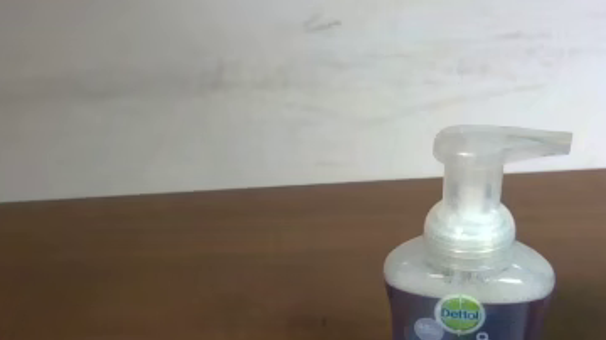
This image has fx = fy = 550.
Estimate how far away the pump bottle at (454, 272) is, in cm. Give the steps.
Actual span ≈ 8.0 cm
Edges: (384, 264), (553, 284)
Span in the image = √((553 − 384)² + (284 − 264)²) = 170 px
Distance from the camera = focal length × actual span ÷ span in the image = 550 × 8.0 ÷ 170 = 25.9 cm
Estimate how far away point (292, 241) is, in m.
0.518
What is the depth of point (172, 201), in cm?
62.6
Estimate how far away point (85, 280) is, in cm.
49.2
